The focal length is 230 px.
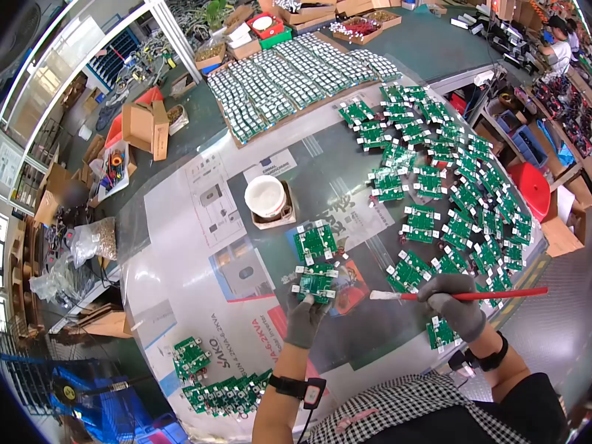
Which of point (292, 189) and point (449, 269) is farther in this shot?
point (292, 189)

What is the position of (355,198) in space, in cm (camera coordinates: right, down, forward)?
(15.9, -6.3, 59.1)

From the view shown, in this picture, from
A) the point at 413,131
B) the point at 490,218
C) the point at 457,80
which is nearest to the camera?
the point at 490,218

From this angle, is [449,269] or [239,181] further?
[239,181]

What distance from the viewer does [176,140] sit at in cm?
81.9

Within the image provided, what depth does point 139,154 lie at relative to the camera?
849mm

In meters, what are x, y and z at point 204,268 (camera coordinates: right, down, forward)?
(-0.272, 0.139, 0.631)

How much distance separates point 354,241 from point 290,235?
16.9 centimetres

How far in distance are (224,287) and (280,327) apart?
192 millimetres

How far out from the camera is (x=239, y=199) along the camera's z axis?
65.6 centimetres

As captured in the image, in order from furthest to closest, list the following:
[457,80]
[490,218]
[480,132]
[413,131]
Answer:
[480,132]
[457,80]
[413,131]
[490,218]

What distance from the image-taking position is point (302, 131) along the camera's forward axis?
675 mm

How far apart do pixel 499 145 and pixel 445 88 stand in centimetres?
86.4

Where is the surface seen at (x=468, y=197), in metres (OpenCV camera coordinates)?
(0.477, -0.063, 0.497)

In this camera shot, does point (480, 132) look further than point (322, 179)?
Yes

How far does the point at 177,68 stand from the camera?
110.2cm

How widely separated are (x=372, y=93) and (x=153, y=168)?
0.901m

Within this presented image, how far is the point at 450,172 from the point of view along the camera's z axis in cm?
55.7

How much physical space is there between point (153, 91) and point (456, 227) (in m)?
1.359

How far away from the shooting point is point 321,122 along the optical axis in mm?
675

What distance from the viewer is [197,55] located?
0.812 metres

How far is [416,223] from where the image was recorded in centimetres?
51.6

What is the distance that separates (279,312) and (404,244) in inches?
14.32
